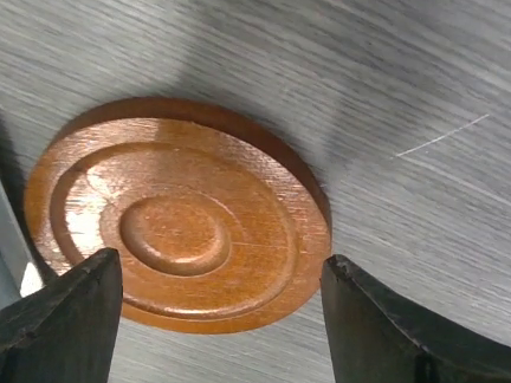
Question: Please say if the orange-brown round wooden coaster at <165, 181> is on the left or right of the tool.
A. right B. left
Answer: B

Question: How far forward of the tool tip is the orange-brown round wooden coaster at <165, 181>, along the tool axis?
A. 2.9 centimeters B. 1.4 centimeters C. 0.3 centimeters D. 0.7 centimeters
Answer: A

